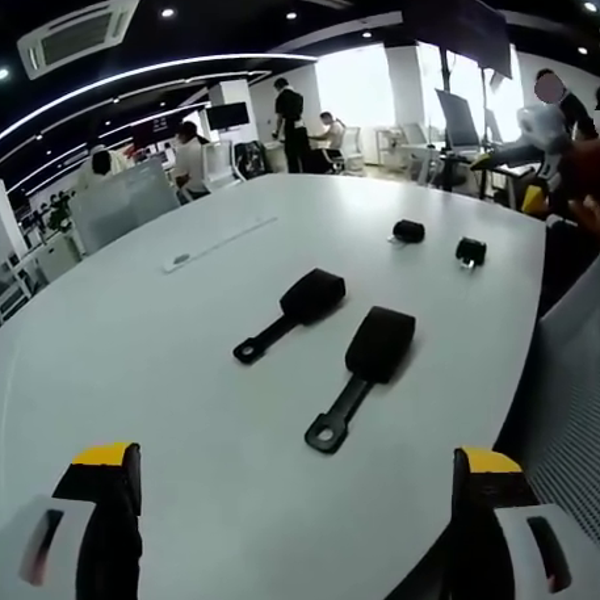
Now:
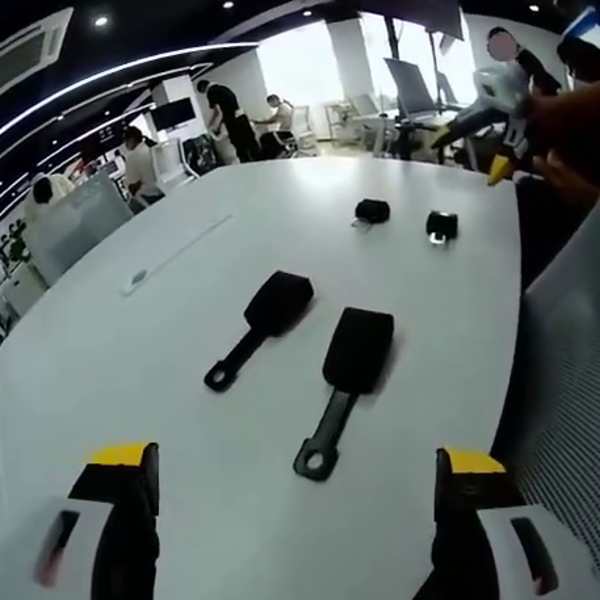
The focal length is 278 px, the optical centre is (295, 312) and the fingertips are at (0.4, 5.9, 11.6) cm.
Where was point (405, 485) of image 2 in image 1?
[408, 468]
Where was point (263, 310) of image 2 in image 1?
[297, 300]
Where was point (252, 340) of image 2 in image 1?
[284, 325]
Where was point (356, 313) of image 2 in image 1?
[382, 311]
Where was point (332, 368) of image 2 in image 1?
[354, 357]
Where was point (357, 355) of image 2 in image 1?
[378, 349]
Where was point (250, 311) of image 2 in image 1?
[285, 300]
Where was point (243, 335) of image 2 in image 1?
[276, 319]
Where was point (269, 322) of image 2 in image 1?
[302, 311]
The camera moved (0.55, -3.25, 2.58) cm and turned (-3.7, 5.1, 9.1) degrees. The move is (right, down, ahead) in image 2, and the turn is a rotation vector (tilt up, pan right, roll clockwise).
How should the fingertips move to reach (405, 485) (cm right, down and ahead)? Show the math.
In image 1: (408, 468)
Lens distortion: too large to triangulate
Depth ≈ 17.0 cm
Right of the camera ≈ 8.3 cm
Down from the camera ≈ 13.1 cm
Offset = (right, down, depth) - fingertips = (8.3, 13.1, 17.0) - (0.4, 5.9, 11.6) = (7.9, 7.2, 5.4) cm
Between the fingers? no
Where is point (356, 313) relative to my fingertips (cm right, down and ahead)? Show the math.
In image 1: (382, 311)
Lens distortion: small
With the camera's turn undone = (382, 311) rotated by (3.7, -5.1, -9.1) degrees = (353, 282)
Parallax in y = 282 - 313 = -31 px
Pixels from centre = 282 - 312 = -30 px
Depth = (focal length * move down - pixels from centre * move ahead) / parallax = (278 * (-3.25) - (-30) * 2.58) / (-31) = (-903.5 - (-77.4)) / (-31) = -826.1 / (-31) = 26.6 cm
Right of the camera = (x - centre x) * depth / focal length = (356 - 295) * 26.6 / 278 = 5.8 cm
Down from the camera = (y - centre y) * depth / focal length = (313 - 312) * 26.6 / 278 = 0.1 cm
Offset = (right, down, depth) - fingertips = (5.8, 0.1, 26.6) - (0.4, 5.9, 11.6) = (5.4, -5.8, 15.0) cm
Between the fingers? no
